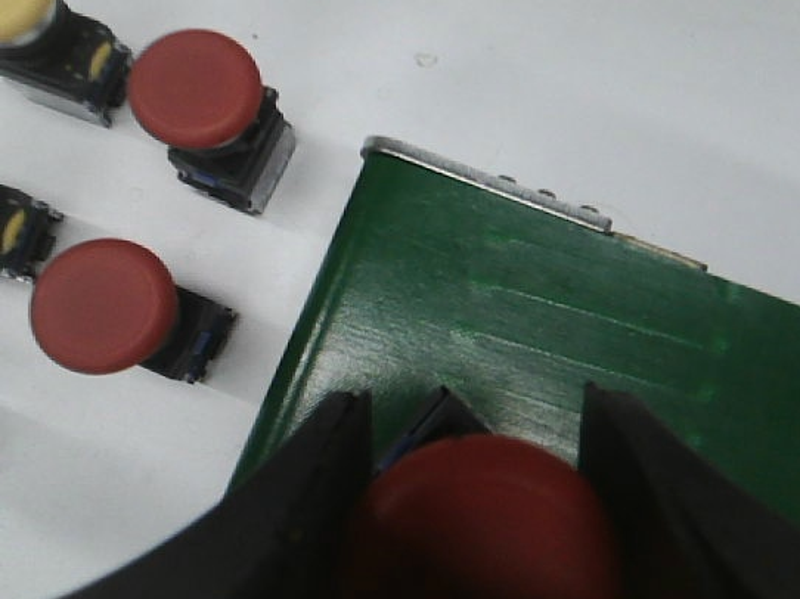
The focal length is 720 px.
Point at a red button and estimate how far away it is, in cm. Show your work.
Position in the image: (104, 310)
Endpoints: (104, 239), (104, 372)
Apparent size = 372 - 239 = 133 px
Physical size ≈ 3.7 cm
Depth = focal length * physical size / apparent size = 720 * 3.7 / 133 = 20.0 cm
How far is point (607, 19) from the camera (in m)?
0.32
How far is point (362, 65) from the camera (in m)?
0.30
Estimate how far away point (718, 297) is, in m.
0.22
